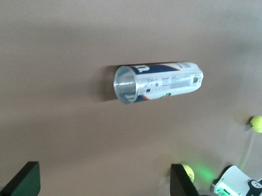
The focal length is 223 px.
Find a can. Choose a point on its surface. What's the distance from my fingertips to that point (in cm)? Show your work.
Where the fingertips would meet: at (105, 176), depth ≈ 16.4 cm
Can: at (158, 82), depth ≈ 43.6 cm
Ahead = object depth - fingertip depth = 43.6 - 16.4 = 27.2 cm
Right of the fingertips ≈ 8.6 cm
Down from the fingertips ≈ -8.1 cm
Distance = √(ahead² + right² + down²) = √(27.2² + 8.6² + (-8.1)²) = 29.7 cm
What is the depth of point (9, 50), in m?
0.333
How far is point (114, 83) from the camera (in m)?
0.461
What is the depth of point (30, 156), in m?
0.406
